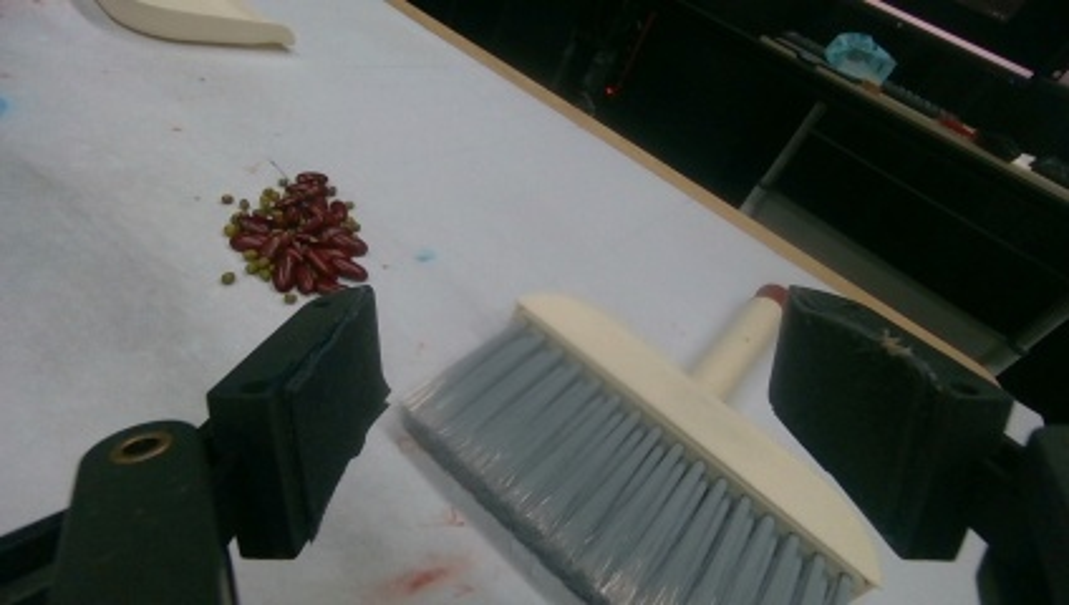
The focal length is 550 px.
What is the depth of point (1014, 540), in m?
0.06
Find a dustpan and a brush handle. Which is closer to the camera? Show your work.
Dustpan: at (235, 26), depth ≈ 34.8 cm
Brush handle: at (747, 336), depth ≈ 27.5 cm
Compare the depths: 27.5 < 34.8
Answer: brush handle
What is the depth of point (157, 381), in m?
0.17
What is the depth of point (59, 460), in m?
0.14
